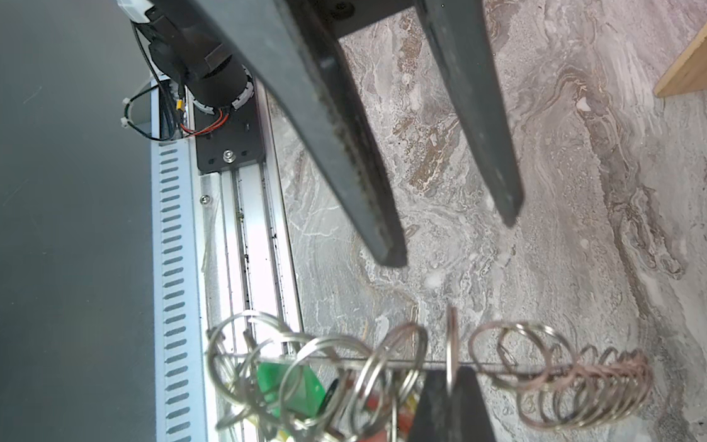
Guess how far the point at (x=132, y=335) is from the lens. Approximately 474 millimeters
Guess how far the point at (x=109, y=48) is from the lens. Approximately 593 millimeters
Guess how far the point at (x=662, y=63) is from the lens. Approximately 495 millimeters
